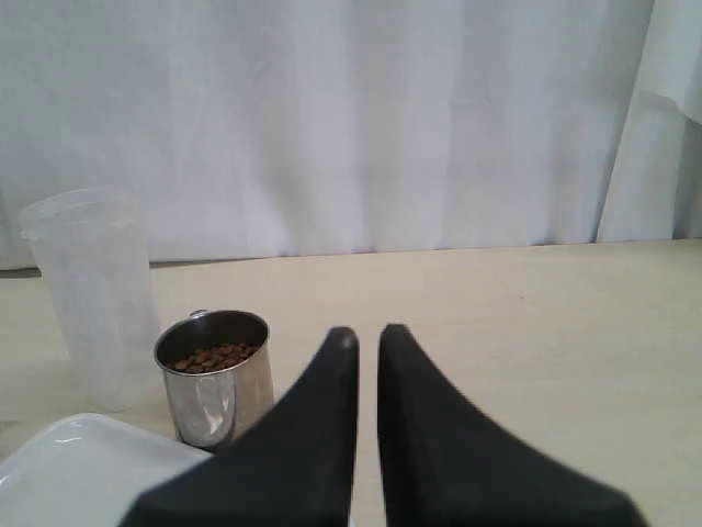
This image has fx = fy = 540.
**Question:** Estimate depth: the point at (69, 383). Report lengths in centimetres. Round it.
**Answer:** 50 centimetres

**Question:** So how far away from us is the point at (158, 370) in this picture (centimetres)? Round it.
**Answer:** 48 centimetres

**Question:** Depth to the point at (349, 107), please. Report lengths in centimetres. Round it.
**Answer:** 65 centimetres

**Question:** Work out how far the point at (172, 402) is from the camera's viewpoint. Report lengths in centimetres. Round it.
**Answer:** 40 centimetres

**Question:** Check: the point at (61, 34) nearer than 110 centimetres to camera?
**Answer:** yes

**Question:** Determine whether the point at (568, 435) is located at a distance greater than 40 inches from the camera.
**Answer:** no

